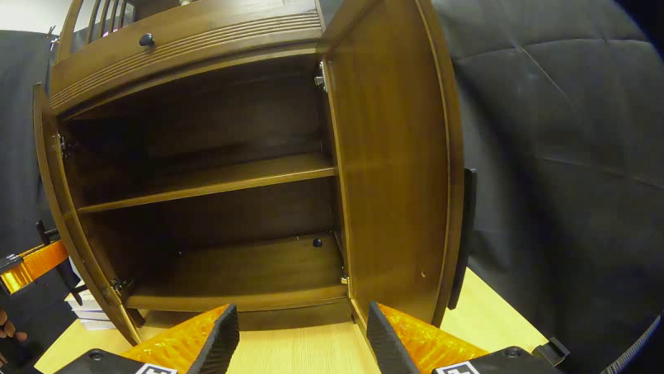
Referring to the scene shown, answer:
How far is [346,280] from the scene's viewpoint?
17.97 inches

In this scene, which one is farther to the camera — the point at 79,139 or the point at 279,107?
the point at 279,107

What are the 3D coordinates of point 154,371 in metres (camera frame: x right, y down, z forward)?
(-0.058, 0.072, 0.053)

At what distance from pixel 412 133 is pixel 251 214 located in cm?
67.1

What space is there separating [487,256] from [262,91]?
3.380 ft

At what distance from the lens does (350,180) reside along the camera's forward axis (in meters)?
0.355

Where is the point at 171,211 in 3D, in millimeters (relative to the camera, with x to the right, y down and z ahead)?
(-494, 83, 706)

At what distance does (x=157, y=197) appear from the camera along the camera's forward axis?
364 millimetres

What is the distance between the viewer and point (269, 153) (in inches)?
27.27

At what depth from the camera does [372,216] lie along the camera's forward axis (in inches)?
11.15

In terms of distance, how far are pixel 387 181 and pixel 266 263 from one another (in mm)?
504

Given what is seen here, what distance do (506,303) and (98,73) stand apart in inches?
38.11

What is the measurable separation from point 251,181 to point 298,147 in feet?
1.126

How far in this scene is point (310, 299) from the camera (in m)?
0.474

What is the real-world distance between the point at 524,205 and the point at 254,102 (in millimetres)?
918

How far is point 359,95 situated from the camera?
9.65 inches

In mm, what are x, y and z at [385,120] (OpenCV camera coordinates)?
(43, -59, 200)

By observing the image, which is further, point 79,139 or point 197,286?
point 197,286

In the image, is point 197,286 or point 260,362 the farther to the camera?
point 197,286

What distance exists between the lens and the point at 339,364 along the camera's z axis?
37.6cm

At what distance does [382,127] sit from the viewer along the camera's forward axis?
0.690 ft

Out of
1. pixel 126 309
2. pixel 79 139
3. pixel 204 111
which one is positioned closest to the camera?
pixel 79 139

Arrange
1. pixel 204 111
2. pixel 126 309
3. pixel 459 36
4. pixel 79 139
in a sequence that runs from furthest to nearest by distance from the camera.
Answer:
pixel 459 36, pixel 204 111, pixel 126 309, pixel 79 139
